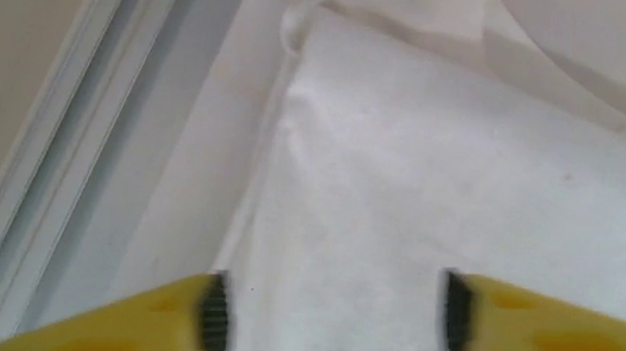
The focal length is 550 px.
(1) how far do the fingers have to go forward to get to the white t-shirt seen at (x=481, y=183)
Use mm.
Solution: Around 95 mm.
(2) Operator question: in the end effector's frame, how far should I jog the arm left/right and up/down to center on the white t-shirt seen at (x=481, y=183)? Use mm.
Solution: 53 mm right, 40 mm down.
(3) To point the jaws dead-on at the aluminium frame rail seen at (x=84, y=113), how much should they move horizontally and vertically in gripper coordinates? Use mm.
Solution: 103 mm left, 31 mm down.
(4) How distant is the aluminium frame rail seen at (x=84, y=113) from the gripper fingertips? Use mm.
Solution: Around 169 mm.
